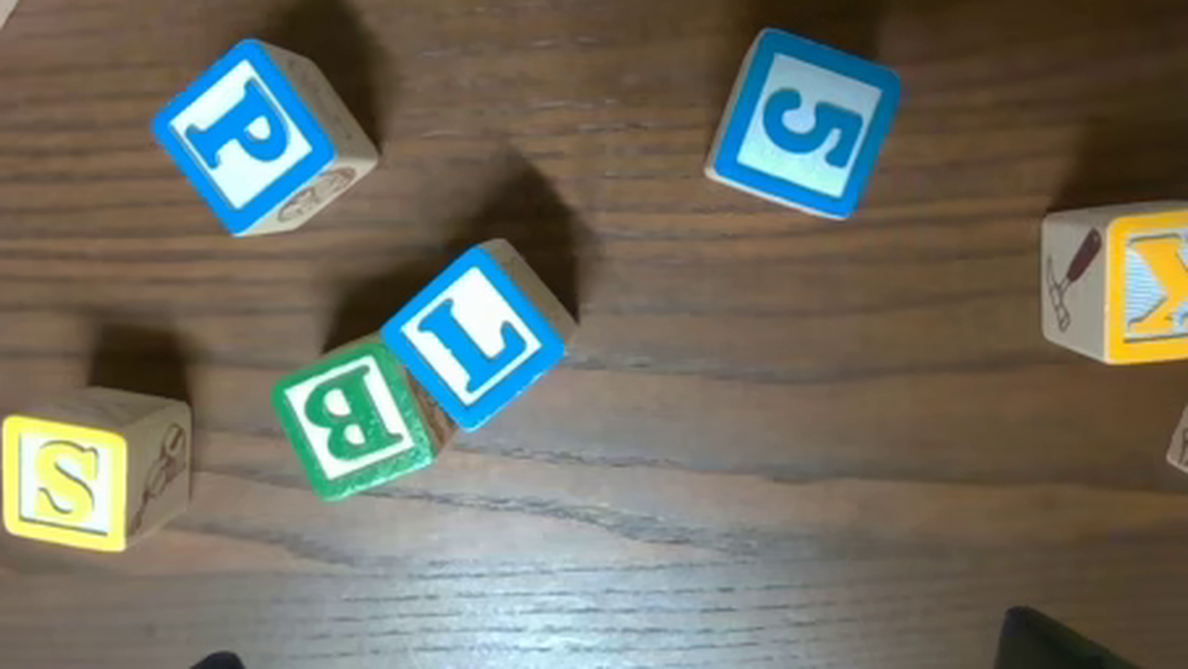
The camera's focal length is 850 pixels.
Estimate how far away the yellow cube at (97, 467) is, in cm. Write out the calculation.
Actual size ≈ 4.0 cm
Opposite edges: (97, 389), (97, 549)
Apparent size = 549 - 389 = 160 px
Distance = focal length × actual size / apparent size = 850 × 4.0 / 160 = 21.2 cm
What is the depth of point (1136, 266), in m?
0.170
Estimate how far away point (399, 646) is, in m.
0.235
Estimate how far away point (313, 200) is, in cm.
19.6
